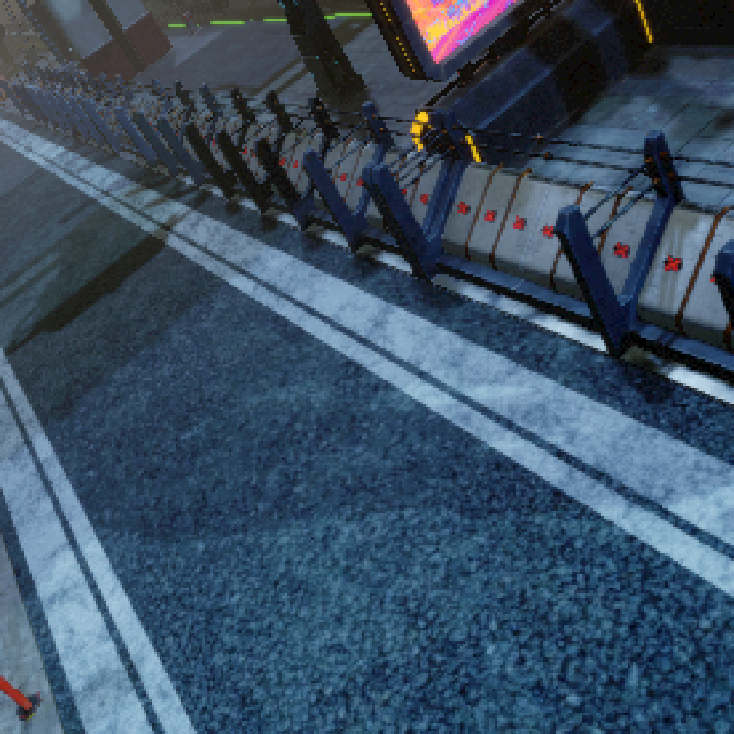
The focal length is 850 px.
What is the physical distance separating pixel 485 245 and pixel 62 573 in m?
4.79

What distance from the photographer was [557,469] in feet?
19.7

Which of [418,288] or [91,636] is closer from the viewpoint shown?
[91,636]

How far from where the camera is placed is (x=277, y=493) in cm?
706

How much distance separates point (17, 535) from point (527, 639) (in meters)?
5.47

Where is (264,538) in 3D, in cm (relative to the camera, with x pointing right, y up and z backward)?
(-84, -132, -675)

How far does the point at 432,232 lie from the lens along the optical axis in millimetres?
8150

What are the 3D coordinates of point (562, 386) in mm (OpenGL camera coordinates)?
(1394, -114, -6521)

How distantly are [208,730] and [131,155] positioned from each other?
12953mm

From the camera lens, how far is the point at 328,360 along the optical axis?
8.11m

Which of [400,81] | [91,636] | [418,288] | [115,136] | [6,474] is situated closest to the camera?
[91,636]

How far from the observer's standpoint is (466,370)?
7.12m

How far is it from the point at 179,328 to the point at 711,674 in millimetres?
6928

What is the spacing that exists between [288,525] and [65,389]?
474cm

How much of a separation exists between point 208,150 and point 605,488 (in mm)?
8047

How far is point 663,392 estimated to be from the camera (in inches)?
239

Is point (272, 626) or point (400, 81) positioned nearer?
point (272, 626)

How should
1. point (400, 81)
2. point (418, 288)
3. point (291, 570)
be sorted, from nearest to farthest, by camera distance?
point (291, 570)
point (418, 288)
point (400, 81)

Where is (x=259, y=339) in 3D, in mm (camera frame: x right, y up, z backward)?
(-1178, 324, -8959)

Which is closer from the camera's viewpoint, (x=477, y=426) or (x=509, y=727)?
(x=509, y=727)

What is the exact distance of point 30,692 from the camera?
6623 mm

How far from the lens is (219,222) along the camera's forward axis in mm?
11770

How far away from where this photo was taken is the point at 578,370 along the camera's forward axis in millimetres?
6567
